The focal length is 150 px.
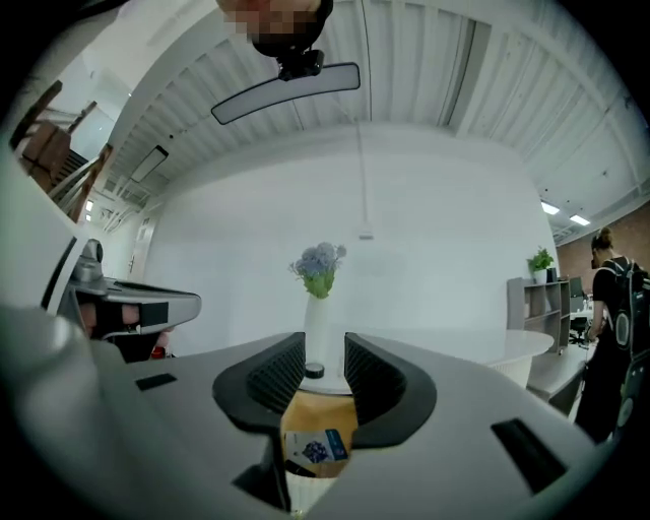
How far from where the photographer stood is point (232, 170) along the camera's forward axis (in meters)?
1.444

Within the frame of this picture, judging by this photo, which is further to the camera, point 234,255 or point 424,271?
point 234,255

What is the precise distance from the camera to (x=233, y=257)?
1.126 m

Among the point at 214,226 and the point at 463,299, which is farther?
the point at 214,226

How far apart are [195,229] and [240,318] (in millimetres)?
1120

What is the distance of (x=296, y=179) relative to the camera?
47.09 inches

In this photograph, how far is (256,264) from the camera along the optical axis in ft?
3.491

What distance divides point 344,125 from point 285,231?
1293mm

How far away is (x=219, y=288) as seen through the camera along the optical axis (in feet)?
3.555

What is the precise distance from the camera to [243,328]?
38.02 inches

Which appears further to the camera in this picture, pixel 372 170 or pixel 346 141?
pixel 346 141

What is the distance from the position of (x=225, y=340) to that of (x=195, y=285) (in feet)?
1.970

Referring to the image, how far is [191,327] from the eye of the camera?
1063 mm

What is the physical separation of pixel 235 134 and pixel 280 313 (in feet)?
6.691

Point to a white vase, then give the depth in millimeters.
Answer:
(316,341), 387 millimeters

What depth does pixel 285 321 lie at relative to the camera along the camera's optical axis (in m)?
0.922

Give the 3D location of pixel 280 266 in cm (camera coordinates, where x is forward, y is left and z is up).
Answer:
(102.1, 30.2, -5.7)

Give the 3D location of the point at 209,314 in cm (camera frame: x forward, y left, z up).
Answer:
(105.0, 95.1, -46.3)
